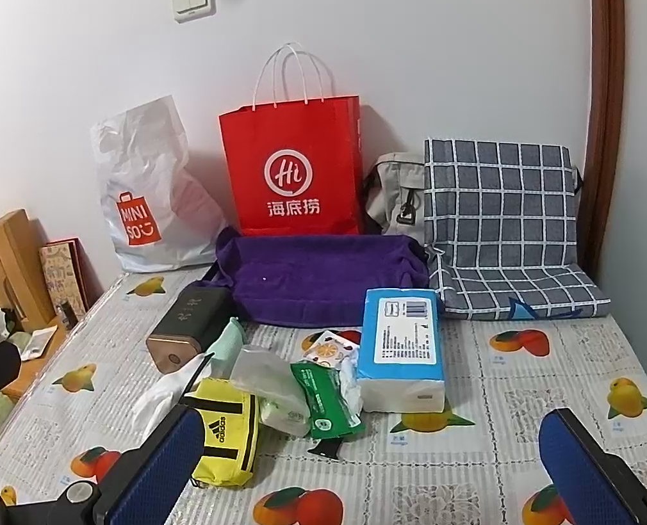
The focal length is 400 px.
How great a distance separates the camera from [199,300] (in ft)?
1.706

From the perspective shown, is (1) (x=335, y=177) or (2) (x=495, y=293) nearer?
(2) (x=495, y=293)

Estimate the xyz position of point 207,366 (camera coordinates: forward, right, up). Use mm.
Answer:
(434, -137, -118)

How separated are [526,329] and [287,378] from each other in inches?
12.82

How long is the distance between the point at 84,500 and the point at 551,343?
52.3 cm

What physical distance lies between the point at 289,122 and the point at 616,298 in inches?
27.94

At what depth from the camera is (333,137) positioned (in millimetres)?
633

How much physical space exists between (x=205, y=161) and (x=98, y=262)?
46.1 centimetres

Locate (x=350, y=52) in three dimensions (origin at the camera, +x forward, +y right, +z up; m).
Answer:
(0.666, 0.040, 0.395)

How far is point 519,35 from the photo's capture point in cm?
59.3

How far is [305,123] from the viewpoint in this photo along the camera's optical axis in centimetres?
62.7

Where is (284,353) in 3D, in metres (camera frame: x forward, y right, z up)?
(0.503, -0.052, -0.117)

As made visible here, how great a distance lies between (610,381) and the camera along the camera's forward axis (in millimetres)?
371

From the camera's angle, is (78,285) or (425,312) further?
(78,285)

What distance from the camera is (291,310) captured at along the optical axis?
1.766 ft

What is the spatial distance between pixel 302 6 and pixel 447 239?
51.2 cm

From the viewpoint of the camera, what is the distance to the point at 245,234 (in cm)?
75.2

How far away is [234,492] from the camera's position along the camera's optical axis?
0.329m

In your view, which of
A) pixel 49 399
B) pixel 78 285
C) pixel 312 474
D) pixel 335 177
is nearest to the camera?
pixel 312 474

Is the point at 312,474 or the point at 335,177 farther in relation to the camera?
the point at 335,177

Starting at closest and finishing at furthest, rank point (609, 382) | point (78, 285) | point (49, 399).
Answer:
point (609, 382), point (49, 399), point (78, 285)

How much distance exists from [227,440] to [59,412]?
0.939 feet

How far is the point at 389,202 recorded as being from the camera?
2.263ft
